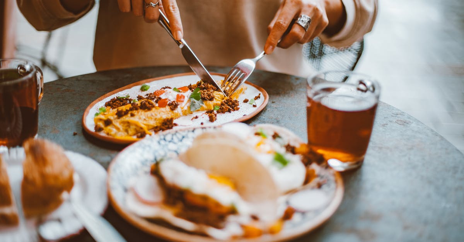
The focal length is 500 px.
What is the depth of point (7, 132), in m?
0.577
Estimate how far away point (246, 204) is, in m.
0.490
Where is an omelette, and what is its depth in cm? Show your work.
Position in the image: (160, 110)
Endpoints: (95, 122), (243, 91)
Apparent size = sqrt((243 - 95)^2 + (122 - 91)^2) = 151 px
Physical size: about 21.4 cm
Depth = focal length * physical size / apparent size = 500 * 21.4 / 151 = 70.9 cm
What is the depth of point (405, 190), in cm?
53.7
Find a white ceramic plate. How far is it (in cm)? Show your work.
Position in the image: (185, 120)
Endpoints: (86, 109), (267, 99)
Apparent size = sqrt((267 - 86)^2 + (109 - 99)^2) = 181 px
Physical size: about 26.4 cm
Depth = focal length * physical size / apparent size = 500 * 26.4 / 181 = 72.9 cm
